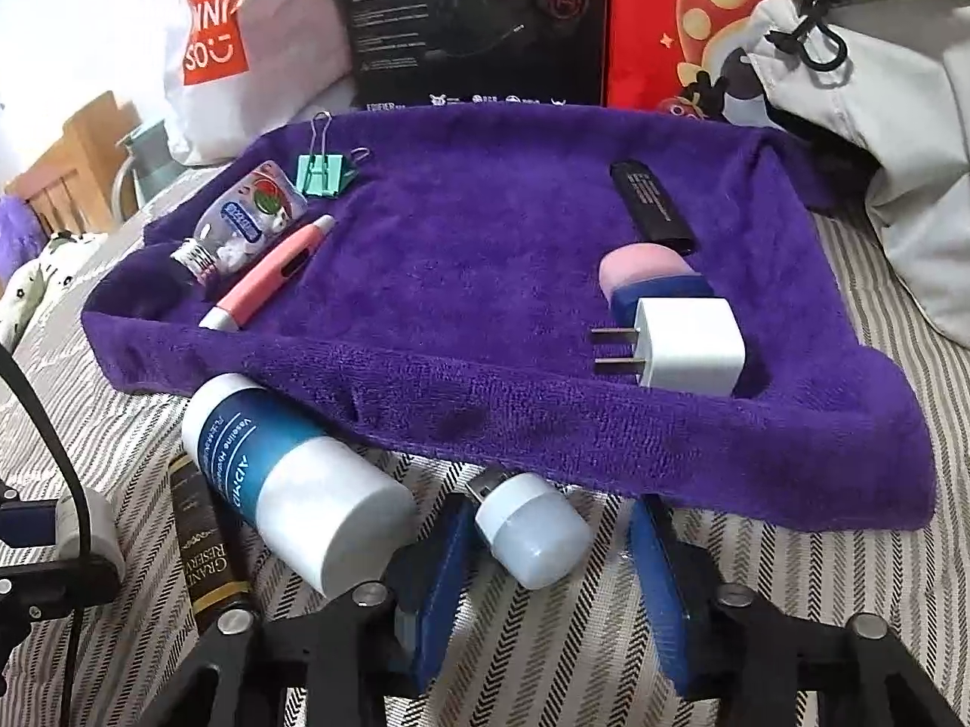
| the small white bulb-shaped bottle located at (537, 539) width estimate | 2.3 centimetres |
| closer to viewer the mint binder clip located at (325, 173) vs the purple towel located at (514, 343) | The purple towel |
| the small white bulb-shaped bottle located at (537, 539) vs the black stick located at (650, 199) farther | The black stick |
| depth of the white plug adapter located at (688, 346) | 12.7 centimetres |
